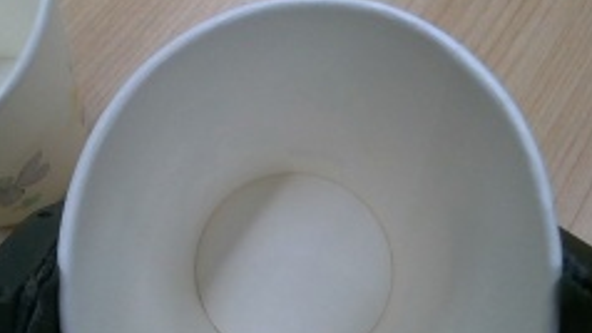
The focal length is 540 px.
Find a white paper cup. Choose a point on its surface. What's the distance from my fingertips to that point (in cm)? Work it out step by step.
Where the fingertips would meet: at (272, 236), depth ≈ 11.2 cm
White paper cup: at (309, 247), depth ≈ 14.1 cm
Ahead = object depth − fingertip depth = 14.1 − 11.2 = 2.9 cm
Right of the fingertips ≈ 1.3 cm
Down from the fingertips ≈ 0.3 cm
Straight-line distance = √(ahead² + right² + down²) = √(2.9² + 1.3² + 0.3²) = 3.2 cm
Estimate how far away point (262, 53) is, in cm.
9.0
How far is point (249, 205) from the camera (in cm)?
14.4
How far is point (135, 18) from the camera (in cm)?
17.6
